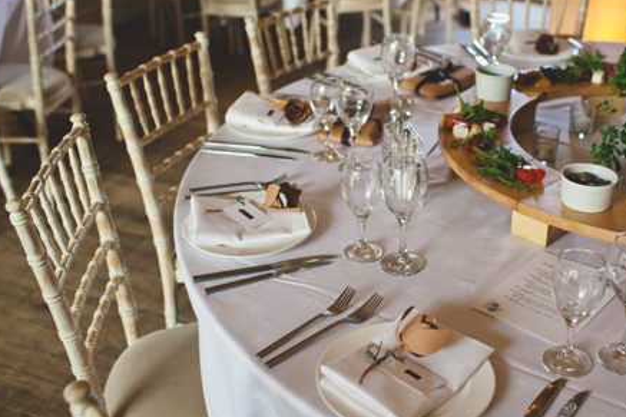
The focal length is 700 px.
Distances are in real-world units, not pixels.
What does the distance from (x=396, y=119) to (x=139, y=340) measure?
80 cm

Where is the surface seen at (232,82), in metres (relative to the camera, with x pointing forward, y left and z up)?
(4.26, 0.49, 0.77)

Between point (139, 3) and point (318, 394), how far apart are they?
5122mm

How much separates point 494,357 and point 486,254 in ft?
0.95

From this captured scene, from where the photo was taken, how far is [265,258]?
51.6 inches

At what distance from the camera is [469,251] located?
1.31 m

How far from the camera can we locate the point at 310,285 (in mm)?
1231

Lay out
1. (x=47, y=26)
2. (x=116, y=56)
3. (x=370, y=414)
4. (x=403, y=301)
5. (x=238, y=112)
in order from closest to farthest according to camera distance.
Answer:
(x=370, y=414)
(x=403, y=301)
(x=238, y=112)
(x=47, y=26)
(x=116, y=56)

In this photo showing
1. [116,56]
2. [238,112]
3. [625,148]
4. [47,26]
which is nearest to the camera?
[625,148]

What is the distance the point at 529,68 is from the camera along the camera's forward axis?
209cm

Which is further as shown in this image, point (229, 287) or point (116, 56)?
point (116, 56)

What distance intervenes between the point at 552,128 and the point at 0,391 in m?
1.71

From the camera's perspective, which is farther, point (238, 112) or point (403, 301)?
point (238, 112)

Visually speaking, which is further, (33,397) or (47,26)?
(47,26)

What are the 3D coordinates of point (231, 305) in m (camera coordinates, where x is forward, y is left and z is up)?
(1.19, 0.14, -0.16)

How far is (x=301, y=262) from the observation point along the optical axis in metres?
1.29

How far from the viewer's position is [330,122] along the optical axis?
66.2 inches

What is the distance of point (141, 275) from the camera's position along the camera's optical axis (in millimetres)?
2565

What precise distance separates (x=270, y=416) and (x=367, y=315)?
0.22m

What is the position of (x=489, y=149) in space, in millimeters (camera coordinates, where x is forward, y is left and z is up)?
(1475, -376, 125)

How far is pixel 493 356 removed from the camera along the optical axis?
1051mm

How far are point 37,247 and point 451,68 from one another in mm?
1258

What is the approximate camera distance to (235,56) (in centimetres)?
474
